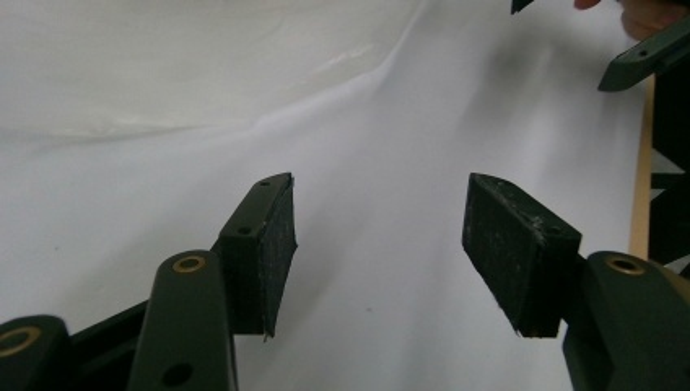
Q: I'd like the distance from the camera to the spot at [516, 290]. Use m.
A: 0.08 m
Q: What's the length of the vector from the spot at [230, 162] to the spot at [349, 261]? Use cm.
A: 7 cm
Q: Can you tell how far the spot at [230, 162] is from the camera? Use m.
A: 0.15 m
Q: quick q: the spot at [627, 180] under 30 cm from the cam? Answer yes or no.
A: yes
